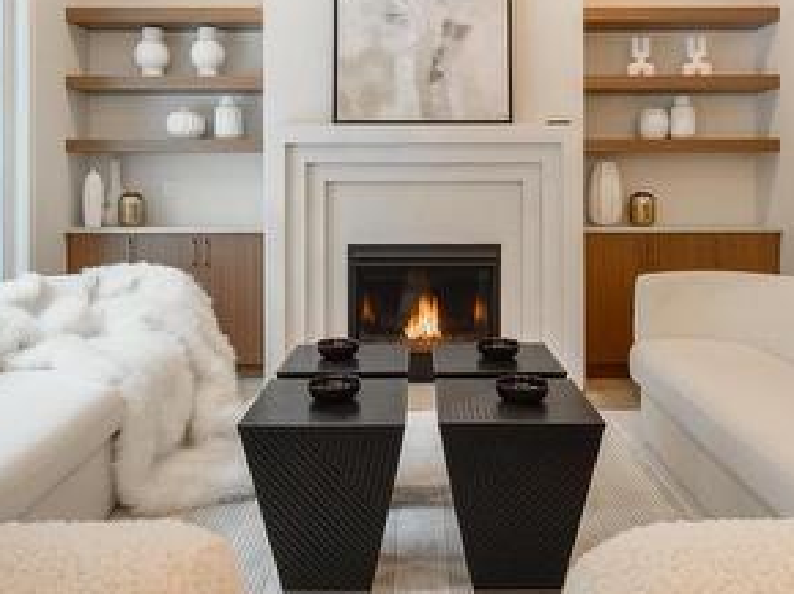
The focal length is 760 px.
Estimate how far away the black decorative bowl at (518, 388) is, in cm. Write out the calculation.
Edge pixels: (495, 390), (548, 390)
Actual span ≈ 15.1 cm
Apparent span = 548 − 495 = 53 px
Depth = focal length × actual span / apparent span = 760 × 15.1 / 53 = 216.5 cm
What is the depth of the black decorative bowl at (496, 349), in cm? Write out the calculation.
Edge pixels: (477, 348), (519, 350)
Actual span ≈ 14.7 cm
Apparent span = √((519 − 477)² + (350 − 348)²) = 42 px
Depth = focal length × actual span / apparent span = 760 × 14.7 / 42 = 266.0 cm
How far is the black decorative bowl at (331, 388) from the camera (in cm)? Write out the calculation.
Edge pixels: (308, 389), (360, 389)
Actual span ≈ 14.8 cm
Apparent span = 360 − 308 = 52 px
Depth = focal length × actual span / apparent span = 760 × 14.8 / 52 = 216.3 cm
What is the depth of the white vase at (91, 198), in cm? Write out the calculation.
Edge pixels: (93, 167), (94, 229)
Actual span ≈ 35.7 cm
Apparent span = √((94 − 93)² + (229 − 167)²) = 62 px
Depth = focal length × actual span / apparent span = 760 × 35.7 / 62 = 437.6 cm
